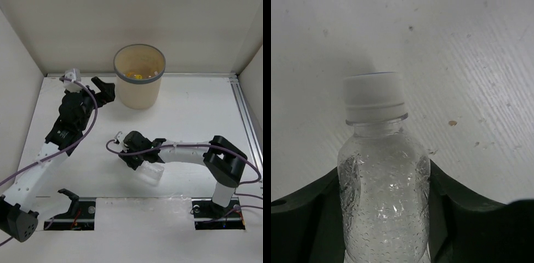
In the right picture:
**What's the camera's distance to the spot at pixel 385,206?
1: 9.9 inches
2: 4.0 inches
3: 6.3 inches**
2

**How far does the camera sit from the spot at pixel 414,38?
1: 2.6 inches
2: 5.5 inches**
2

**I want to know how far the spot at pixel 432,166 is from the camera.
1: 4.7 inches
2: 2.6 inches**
1

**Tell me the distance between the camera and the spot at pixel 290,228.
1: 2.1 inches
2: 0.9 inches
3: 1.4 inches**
1

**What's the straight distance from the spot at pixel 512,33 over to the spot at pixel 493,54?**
0.7 inches

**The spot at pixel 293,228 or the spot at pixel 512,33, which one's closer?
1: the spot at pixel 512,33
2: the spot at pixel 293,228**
2

